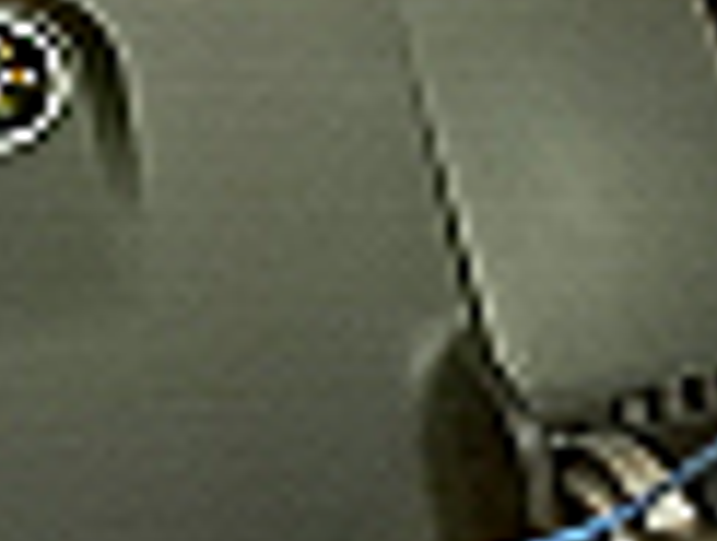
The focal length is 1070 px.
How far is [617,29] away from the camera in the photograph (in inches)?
21.24

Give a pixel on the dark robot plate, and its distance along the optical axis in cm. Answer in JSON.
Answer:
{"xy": [417, 252], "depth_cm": 44.9}

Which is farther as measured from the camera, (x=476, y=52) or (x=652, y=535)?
(x=476, y=52)

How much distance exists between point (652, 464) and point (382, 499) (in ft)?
0.360

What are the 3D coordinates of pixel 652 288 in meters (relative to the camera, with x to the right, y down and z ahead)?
(0.139, 0.008, 0.498)

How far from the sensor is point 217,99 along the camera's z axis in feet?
1.486

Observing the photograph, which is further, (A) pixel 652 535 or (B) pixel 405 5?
(B) pixel 405 5

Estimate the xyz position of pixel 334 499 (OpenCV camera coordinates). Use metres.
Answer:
(-0.008, 0.088, 0.420)

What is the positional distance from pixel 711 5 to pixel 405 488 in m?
0.311

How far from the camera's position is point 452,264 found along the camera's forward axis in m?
0.450

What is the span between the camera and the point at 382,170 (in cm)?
45.6

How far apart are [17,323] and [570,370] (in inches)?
9.10

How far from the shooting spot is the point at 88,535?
41.2 cm

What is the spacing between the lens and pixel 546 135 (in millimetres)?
512

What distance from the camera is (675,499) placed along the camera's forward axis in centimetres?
35.3

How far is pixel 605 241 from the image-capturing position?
0.500m

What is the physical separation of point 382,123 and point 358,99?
0.015 meters
